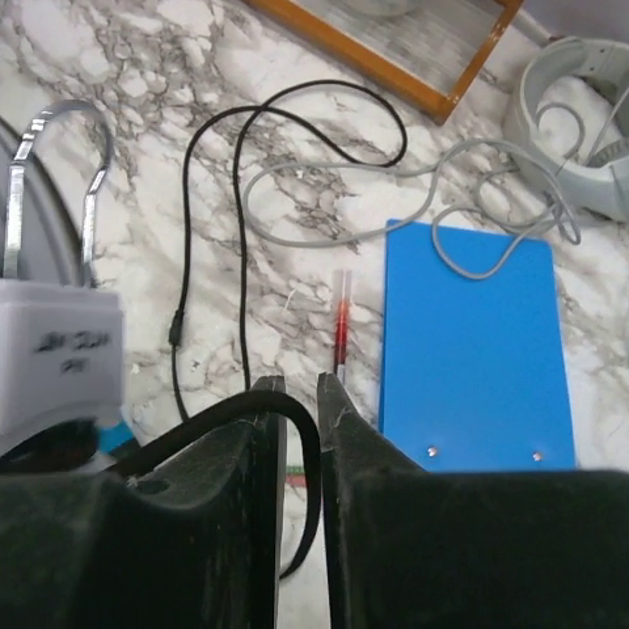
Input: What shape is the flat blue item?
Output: Rectangular
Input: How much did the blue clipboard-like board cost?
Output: The photo doesn't show its price, so I can't tell.
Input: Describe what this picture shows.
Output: A dark gripper is held over a marble-patterned surface with looping cables, a slim red and clear pen-like item, a flat blue board, a wood-framed object and a white object with a metal hook.
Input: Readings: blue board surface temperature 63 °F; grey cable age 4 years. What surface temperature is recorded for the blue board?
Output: 63 °F
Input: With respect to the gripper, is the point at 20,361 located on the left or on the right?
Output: left
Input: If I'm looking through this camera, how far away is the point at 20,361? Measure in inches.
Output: around 3.6 in
